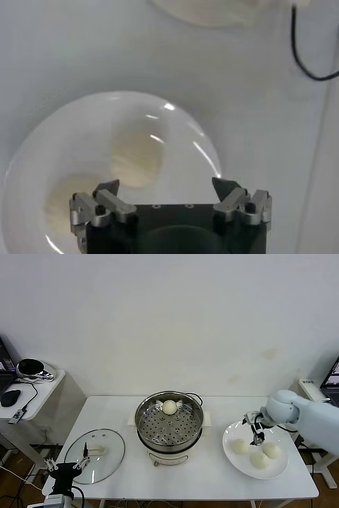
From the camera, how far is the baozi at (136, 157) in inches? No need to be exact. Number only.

13

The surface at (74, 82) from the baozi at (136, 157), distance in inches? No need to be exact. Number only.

5

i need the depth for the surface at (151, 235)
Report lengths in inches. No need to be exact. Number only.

5

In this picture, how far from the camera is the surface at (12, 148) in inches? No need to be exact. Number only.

11

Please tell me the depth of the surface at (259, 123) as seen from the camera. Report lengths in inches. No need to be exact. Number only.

16

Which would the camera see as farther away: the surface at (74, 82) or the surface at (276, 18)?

surface at (276, 18)

